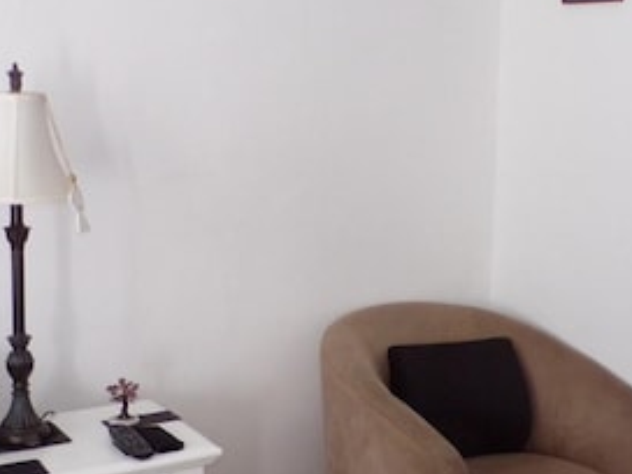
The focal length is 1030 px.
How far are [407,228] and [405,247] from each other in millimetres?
53

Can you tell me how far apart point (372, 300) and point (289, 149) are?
0.50m

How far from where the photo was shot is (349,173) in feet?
9.08

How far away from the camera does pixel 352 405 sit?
2380 millimetres

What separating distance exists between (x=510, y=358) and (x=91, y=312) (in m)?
1.08

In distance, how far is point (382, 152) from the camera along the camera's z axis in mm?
2810

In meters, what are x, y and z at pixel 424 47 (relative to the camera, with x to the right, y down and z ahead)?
(0.30, -0.52, 2.83)

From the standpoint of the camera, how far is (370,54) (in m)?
2.75

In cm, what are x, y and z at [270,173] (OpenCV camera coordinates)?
(-11, -16, 265)

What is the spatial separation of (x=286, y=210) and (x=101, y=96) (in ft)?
1.83

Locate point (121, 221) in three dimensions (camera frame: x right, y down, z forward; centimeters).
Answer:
(-45, -3, 247)

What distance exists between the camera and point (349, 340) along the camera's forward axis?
8.43 ft

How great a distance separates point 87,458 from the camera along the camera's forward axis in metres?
2.06

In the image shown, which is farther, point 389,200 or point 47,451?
point 389,200

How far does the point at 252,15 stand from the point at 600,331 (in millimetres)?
1210

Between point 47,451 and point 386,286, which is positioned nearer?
point 47,451

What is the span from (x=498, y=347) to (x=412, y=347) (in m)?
0.25

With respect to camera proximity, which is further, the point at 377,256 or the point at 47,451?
the point at 377,256

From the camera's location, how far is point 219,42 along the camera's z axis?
2.53 meters

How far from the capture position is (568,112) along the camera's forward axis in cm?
272

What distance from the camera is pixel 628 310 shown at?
257 cm
